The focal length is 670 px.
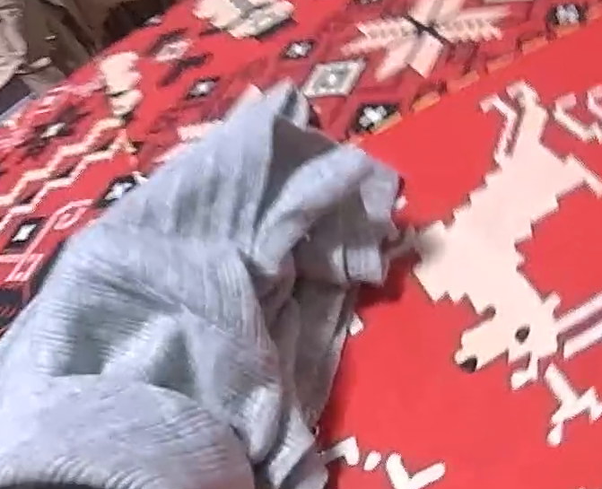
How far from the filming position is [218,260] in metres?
0.22

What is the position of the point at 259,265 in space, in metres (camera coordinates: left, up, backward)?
(0.014, -0.007, -0.230)

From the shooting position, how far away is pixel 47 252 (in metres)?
0.38

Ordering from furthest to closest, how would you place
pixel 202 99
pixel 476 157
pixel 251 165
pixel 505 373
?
pixel 202 99, pixel 476 157, pixel 251 165, pixel 505 373

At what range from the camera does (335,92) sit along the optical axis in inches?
14.34

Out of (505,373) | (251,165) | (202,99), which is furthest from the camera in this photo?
(202,99)

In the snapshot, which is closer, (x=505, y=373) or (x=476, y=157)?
(x=505, y=373)

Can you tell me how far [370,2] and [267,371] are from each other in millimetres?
299

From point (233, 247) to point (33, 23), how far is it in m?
1.03

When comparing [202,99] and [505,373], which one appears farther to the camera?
[202,99]

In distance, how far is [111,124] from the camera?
456 mm

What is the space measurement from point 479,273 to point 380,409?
0.07 meters

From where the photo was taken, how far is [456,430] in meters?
0.20

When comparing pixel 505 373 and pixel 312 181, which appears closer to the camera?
pixel 505 373

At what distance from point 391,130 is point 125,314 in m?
0.17

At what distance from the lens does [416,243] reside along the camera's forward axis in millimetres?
265

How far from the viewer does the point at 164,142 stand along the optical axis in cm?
40.2

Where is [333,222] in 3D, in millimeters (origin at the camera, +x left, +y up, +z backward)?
(-12, 9, -250)

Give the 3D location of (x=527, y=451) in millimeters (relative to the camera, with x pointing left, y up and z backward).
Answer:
(-71, -59, -189)

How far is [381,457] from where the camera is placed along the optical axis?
207 mm

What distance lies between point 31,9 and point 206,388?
1.07 m

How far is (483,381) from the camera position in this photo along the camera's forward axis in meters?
0.21

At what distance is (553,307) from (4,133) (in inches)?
19.37
